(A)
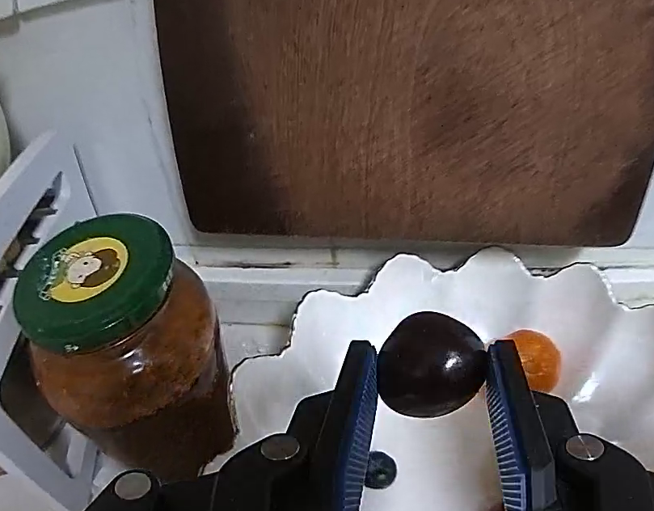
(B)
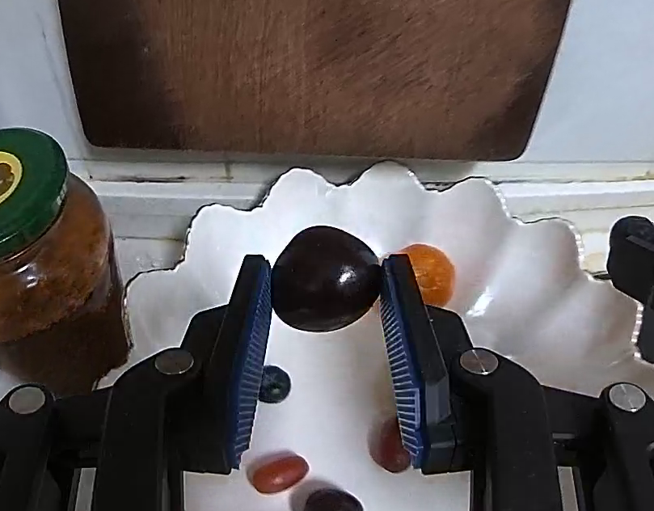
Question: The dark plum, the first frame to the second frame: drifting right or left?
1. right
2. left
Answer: 2

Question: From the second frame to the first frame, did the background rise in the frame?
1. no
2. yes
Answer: 1

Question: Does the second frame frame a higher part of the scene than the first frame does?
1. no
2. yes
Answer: 1

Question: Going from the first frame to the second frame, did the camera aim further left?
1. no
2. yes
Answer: 1

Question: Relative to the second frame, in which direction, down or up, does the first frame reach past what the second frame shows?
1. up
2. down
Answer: 1

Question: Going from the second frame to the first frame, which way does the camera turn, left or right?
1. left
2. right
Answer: 1

